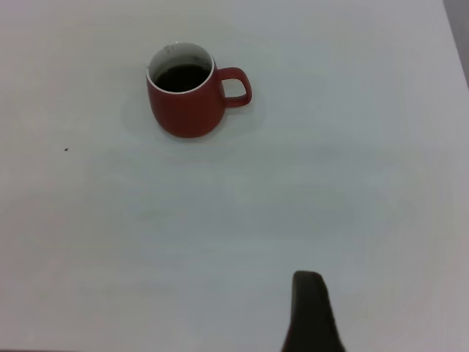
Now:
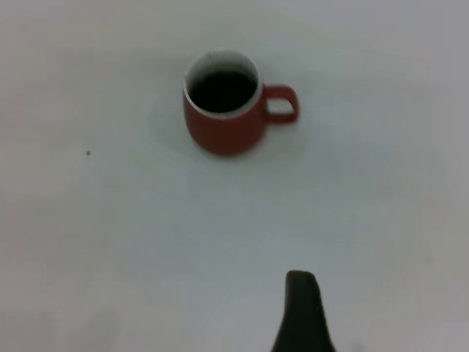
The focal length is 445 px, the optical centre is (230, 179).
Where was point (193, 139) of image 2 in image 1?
[161, 128]
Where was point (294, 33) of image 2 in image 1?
[242, 36]
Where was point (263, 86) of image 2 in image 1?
[217, 68]
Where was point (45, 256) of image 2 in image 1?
[31, 238]
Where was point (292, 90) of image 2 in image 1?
[243, 72]
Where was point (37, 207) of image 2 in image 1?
[21, 198]
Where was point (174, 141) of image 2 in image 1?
[143, 130]
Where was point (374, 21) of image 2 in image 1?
[309, 21]
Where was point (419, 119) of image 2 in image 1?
[357, 93]
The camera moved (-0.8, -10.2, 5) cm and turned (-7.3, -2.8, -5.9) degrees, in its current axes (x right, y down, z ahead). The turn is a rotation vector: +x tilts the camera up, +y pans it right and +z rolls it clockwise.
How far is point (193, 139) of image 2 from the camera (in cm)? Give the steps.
Same point in image 1: (161, 128)
Lens distortion: small
Without the rotation = (161, 128) rotated by (7.3, 2.8, 5.9) degrees = (190, 64)
Shift in y = 64 − 139 = -75 px
Pixels from centre = 64 − 179 = -115 px
Depth = (focal length × move down − pixels from centre × move ahead) ÷ shift = (445 × (-10.2) − (-115) × 5) ÷ (-75) = (-4539 − (-575)) ÷ (-75) = -3964 ÷ (-75) = 52.9 cm
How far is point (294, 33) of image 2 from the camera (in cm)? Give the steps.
Same point in image 1: (242, 36)
Lens distortion: small
Without the rotation = (242, 36) rotated by (7.3, 2.8, 5.9) degrees = (283, -27)
Shift in y = -27 − 33 = -60 px
Pixels from centre = -27 − 179 = -206 px
Depth = (focal length × move down − pixels from centre × move ahead) ÷ shift = (445 × (-10.2) − (-206) × 5) ÷ (-60) = (-4539 − (-1030)) ÷ (-60) = -3509 ÷ (-60) = 58.5 cm
